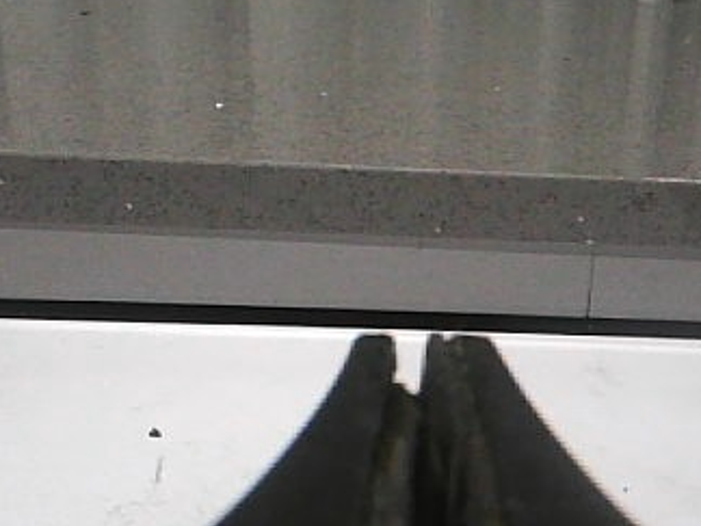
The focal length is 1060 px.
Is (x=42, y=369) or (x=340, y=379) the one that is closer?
(x=340, y=379)

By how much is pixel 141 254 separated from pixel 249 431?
0.469 ft

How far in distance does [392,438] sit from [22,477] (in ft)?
1.34

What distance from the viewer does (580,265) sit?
1.958 ft

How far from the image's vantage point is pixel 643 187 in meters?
0.57

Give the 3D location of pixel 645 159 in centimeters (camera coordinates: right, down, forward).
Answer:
(16.9, -5.9, 59.4)

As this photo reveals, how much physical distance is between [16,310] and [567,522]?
1.880 ft

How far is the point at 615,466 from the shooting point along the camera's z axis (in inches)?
19.14

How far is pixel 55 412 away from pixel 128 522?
98 millimetres

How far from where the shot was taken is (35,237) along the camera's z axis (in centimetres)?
59.9

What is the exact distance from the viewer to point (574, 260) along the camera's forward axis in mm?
596

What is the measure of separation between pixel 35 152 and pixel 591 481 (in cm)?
53.2

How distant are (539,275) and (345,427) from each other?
0.51m

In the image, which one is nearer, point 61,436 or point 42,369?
point 61,436

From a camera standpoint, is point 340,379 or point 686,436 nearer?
point 340,379

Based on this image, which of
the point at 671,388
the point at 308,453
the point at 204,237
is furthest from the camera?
the point at 204,237

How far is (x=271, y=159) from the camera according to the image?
1.900ft

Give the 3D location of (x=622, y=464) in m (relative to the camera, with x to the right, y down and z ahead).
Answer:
(0.124, 0.091, 0.486)

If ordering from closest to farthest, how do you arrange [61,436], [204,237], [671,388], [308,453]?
[308,453] < [61,436] < [671,388] < [204,237]

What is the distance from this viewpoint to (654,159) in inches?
23.39

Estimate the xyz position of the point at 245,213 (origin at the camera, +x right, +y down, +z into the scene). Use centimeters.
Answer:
(-5.7, -2.7, 58.6)

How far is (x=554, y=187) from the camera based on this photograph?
569 millimetres

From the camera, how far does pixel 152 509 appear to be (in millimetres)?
453
